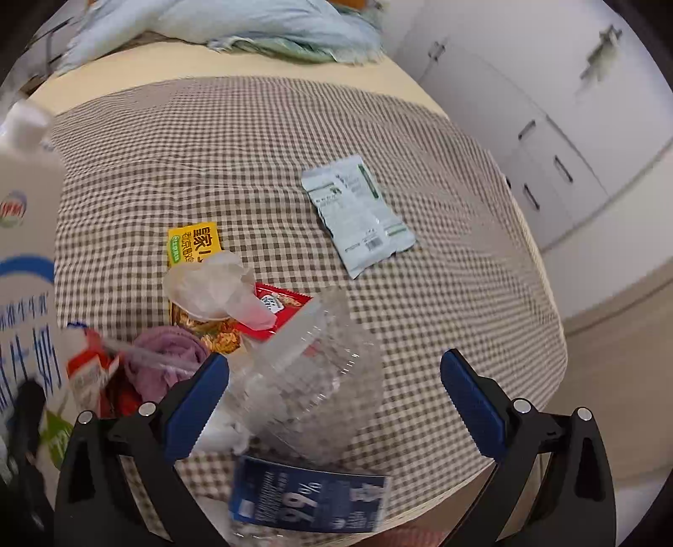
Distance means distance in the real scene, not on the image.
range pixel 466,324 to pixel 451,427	15 centimetres.
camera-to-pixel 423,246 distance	37 centimetres.
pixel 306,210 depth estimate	33 centimetres.
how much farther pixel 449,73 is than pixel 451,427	77 centimetres.
